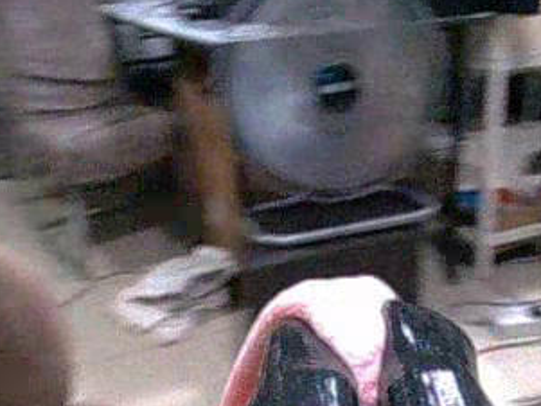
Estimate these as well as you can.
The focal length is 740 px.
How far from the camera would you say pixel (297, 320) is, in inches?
Approximately 3.3 in

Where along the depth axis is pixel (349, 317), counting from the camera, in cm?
Approximately 8.7 cm

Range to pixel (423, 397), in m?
Approximately 0.069 m

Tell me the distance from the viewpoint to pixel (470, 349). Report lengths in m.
Approximately 0.083 m

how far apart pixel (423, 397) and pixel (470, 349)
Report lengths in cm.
Approximately 1.6 cm

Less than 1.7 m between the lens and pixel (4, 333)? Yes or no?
Yes

